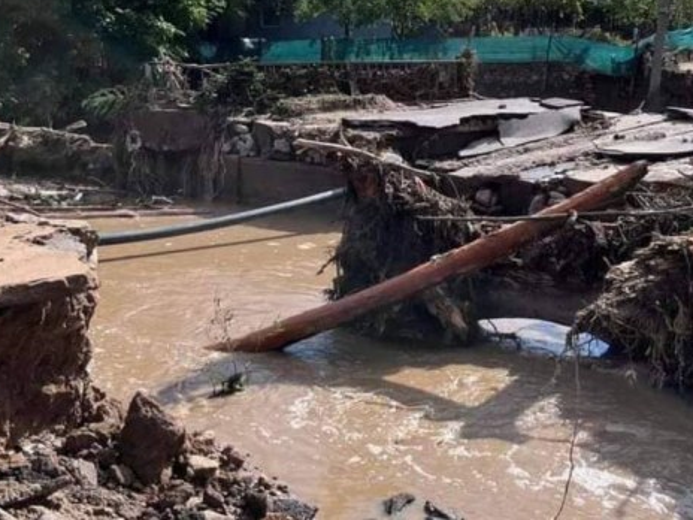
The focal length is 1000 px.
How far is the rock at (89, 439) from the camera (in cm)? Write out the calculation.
Edge pixels: (60, 444), (113, 438)
Actual size ≈ 23.6 cm
Size in pixels = sqrt((113 - 60)^2 + (444 - 438)^2) = 53 px
Depth = focal length * actual size / size in pixels = 1000 * 23.6 / 53 = 445.3 cm
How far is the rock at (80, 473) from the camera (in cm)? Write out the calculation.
Edge pixels: (67, 470), (98, 470)
Actual size ≈ 13.3 cm
Size in pixels = 98 - 67 = 31 px
Depth = focal length * actual size / size in pixels = 1000 * 13.3 / 31 = 429.0 cm
